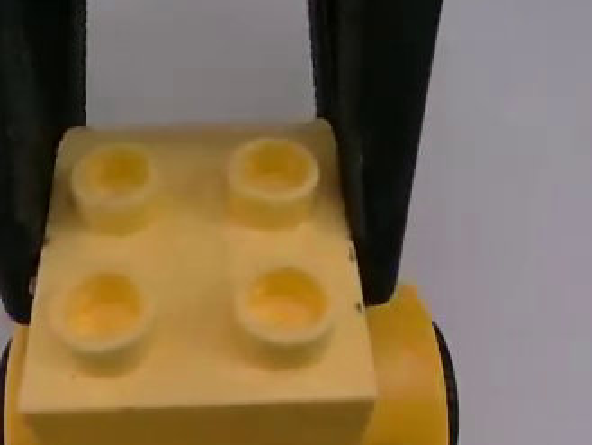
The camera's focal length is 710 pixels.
the yellow block seen at column 204, row 390 depth value: 6.1 centimeters
point column 366, row 11 depth value: 6.8 centimeters
point column 436, row 157 depth value: 15.9 centimeters
point column 558, row 299 depth value: 13.6 centimeters
point column 267, row 224 depth value: 7.3 centimeters
point column 520, row 236 depth value: 14.6 centimeters
point column 92, row 188 range from camera: 7.4 centimeters
depth at point column 263, row 292: 6.7 centimeters
